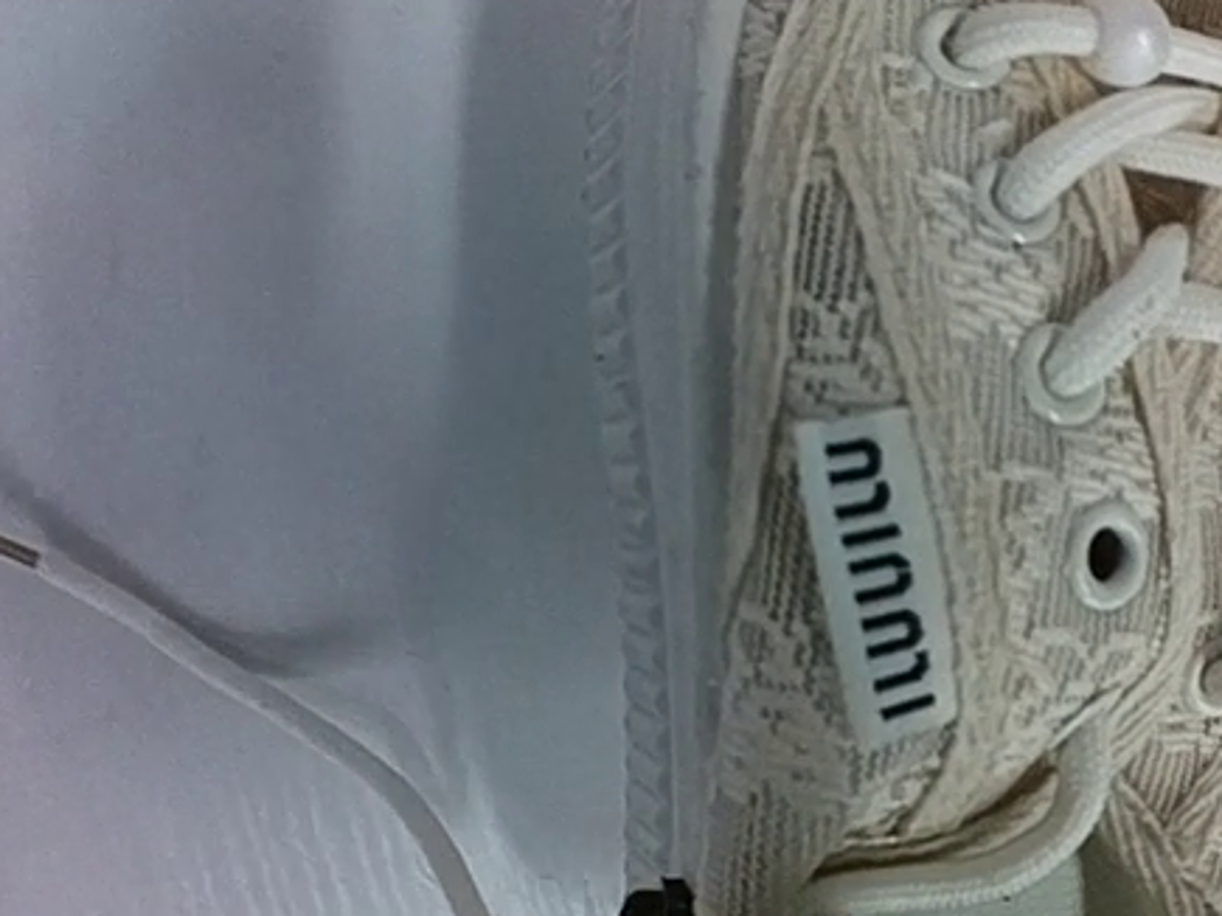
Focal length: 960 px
As the crow flies, the shoe at <998, 285> to the small label at <866, 507> is 22 millimetres.
In the real world, the longest dimension of the small label at <866, 507> is about 26 millimetres.
The small label at <866, 507> is at a depth of 75 millimetres.
Relative to the camera, the shoe at <998, 285> sits at a depth of 78 millimetres.
